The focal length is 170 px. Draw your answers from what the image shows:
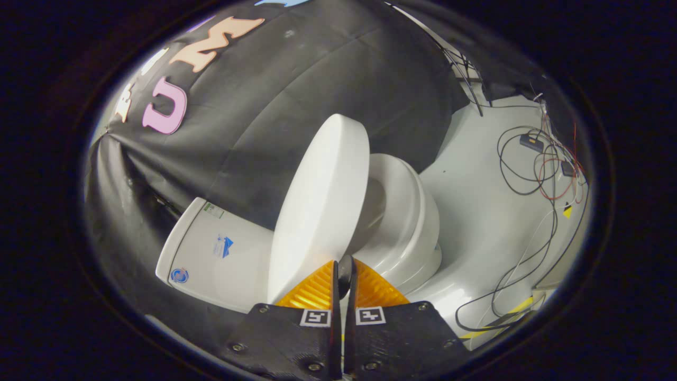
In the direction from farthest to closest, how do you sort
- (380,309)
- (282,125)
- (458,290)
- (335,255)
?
(282,125) > (458,290) > (335,255) > (380,309)

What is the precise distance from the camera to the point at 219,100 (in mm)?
421

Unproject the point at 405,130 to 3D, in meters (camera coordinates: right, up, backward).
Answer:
(0.236, 0.290, -0.586)

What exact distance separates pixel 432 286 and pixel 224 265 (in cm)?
57.9

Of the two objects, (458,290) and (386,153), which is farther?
(386,153)

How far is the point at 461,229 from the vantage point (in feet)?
1.495

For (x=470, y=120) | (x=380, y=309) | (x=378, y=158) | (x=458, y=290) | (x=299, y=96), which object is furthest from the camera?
(x=470, y=120)

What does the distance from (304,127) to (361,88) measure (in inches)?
9.88

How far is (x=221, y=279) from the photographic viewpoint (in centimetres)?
28.7

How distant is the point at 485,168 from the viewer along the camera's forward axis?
0.481 metres

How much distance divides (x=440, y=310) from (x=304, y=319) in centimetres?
49.9

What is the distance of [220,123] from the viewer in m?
0.482

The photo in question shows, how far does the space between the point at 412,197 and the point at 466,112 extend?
2.853ft

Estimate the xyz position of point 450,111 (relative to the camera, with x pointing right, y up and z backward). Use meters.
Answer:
(0.520, 0.474, -0.621)

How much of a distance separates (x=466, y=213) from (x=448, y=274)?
235 millimetres

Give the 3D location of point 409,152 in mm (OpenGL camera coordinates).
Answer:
(268, 209, -650)

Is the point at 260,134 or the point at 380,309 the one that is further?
the point at 260,134

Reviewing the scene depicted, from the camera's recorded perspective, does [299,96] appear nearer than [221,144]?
Yes

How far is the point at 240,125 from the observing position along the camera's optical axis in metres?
0.505

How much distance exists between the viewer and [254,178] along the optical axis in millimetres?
658

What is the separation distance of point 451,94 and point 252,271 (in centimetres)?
110.3

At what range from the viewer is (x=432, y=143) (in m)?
0.652

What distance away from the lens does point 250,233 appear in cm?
47.3
